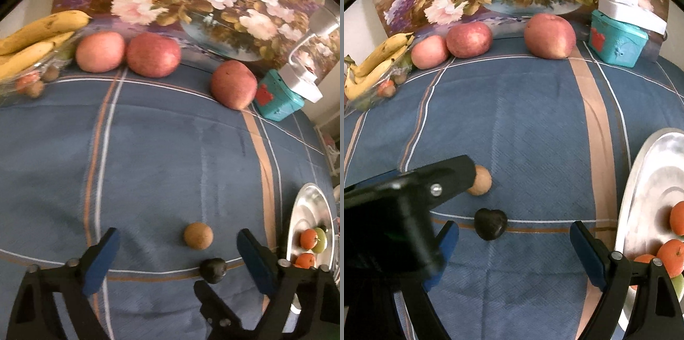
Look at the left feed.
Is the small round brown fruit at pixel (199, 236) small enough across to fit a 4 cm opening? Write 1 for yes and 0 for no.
1

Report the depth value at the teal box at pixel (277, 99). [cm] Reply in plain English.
Seen from the camera, the teal box at pixel (277, 99) lies at a depth of 21.2 cm.

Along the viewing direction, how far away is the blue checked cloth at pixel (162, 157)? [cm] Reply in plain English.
The blue checked cloth at pixel (162, 157) appears at a camera distance of 15.3 cm.

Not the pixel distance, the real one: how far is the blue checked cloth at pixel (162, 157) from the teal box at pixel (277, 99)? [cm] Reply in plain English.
A string stretched from the blue checked cloth at pixel (162, 157) to the teal box at pixel (277, 99) would measure 23.1 cm.

